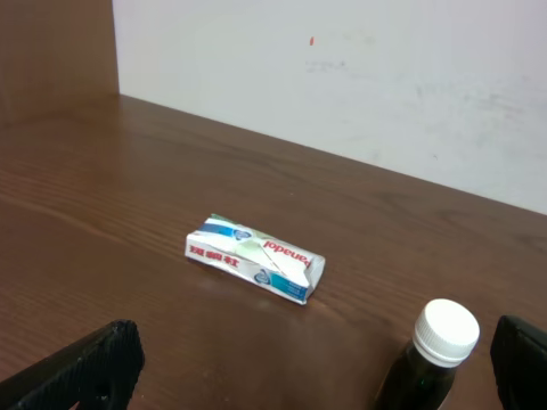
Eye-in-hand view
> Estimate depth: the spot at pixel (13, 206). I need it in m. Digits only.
0.402
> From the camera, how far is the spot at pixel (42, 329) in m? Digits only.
0.283
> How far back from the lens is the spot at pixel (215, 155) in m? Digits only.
0.560
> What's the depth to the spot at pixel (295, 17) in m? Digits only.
0.537
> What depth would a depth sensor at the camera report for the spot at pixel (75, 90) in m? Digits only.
0.633
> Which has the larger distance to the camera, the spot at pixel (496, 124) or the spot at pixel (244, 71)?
spot at pixel (244, 71)
